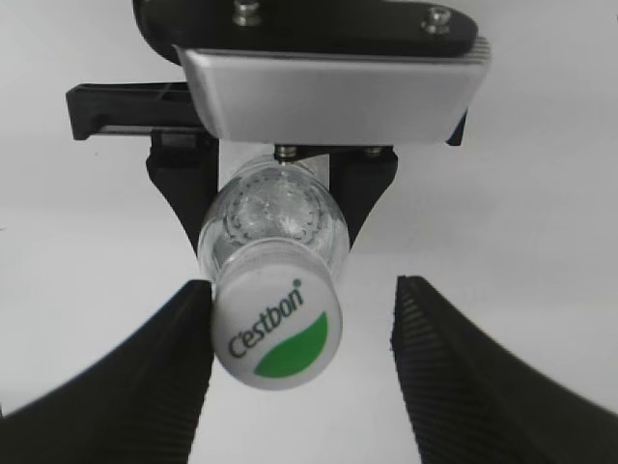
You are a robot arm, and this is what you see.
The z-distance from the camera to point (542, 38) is 276 mm.
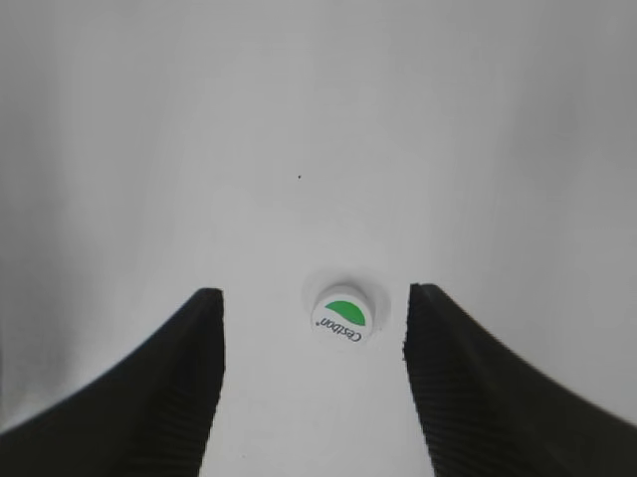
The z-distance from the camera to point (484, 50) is 222 mm.
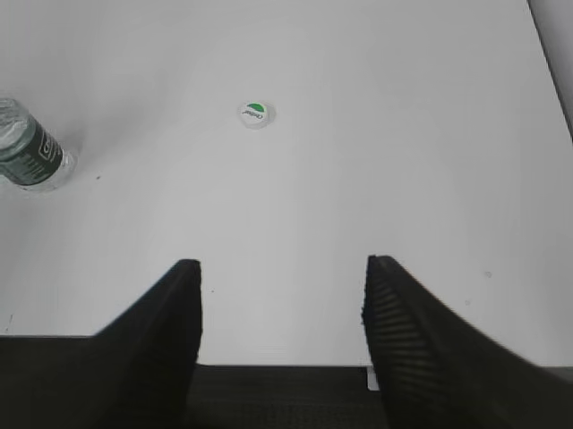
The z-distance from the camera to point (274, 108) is 510 mm.
